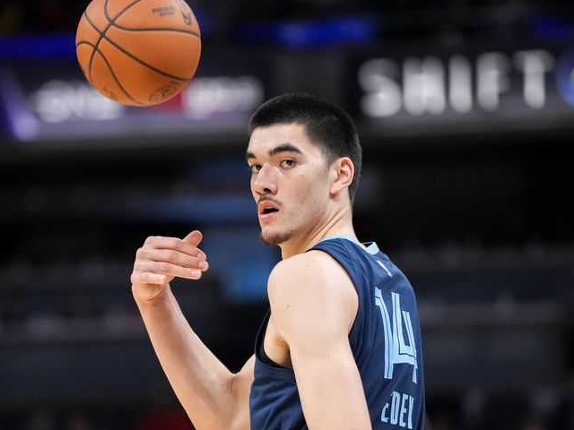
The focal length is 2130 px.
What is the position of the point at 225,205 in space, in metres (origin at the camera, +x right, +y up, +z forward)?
(-1.24, 0.19, 43.07)

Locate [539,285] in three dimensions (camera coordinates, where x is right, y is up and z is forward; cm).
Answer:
(313, -87, 2642)

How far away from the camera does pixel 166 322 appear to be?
6.40m

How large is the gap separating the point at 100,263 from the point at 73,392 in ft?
18.0

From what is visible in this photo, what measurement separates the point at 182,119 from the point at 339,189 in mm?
24175

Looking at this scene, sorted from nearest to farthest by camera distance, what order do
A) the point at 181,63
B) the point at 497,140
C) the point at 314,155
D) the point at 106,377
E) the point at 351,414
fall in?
the point at 351,414
the point at 314,155
the point at 181,63
the point at 106,377
the point at 497,140

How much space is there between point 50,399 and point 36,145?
6.73 meters

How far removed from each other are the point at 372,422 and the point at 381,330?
228 mm

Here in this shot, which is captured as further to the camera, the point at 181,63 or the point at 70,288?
the point at 70,288

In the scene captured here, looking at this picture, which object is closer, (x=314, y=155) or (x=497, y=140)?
(x=314, y=155)

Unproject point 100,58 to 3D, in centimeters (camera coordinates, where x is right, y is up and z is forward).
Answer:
(-65, 55, 744)

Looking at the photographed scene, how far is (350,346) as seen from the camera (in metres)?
5.05

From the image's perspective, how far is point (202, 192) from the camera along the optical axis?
4257cm

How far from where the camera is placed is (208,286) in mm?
27553

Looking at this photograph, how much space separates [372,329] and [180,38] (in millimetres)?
2413

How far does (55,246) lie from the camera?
41.7m

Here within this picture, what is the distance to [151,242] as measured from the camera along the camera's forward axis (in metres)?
5.84

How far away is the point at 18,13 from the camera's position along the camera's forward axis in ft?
105

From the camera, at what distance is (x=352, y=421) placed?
467cm

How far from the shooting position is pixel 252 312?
28.7m

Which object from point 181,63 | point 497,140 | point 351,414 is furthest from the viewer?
point 497,140

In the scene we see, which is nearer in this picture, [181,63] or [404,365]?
[404,365]

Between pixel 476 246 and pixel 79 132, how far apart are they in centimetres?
617
